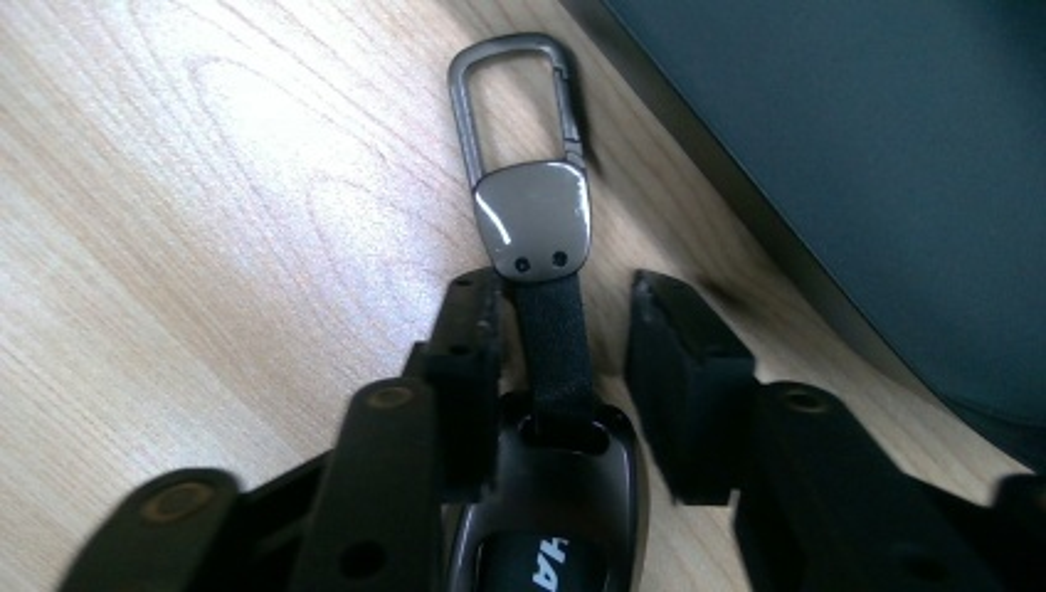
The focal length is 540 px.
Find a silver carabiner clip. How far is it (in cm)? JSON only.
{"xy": [531, 193], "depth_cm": 8.3}
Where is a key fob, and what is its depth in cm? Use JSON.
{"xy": [551, 536], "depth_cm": 8.7}
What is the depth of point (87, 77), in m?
0.101
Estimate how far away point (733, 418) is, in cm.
6.9
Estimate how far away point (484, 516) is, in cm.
8.7
